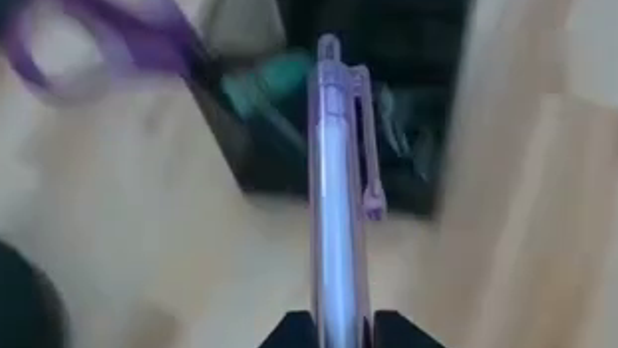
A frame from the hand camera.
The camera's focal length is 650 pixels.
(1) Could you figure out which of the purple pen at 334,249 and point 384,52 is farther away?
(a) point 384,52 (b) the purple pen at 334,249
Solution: (a) point 384,52
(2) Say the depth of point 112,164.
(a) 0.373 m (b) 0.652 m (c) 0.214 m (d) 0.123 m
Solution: (a) 0.373 m
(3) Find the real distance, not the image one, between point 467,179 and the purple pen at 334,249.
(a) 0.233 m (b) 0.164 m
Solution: (a) 0.233 m
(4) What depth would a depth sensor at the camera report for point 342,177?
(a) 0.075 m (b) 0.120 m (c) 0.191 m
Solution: (b) 0.120 m
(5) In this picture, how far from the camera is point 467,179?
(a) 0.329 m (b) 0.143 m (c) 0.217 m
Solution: (a) 0.329 m
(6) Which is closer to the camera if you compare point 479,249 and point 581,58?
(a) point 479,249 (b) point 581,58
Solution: (a) point 479,249
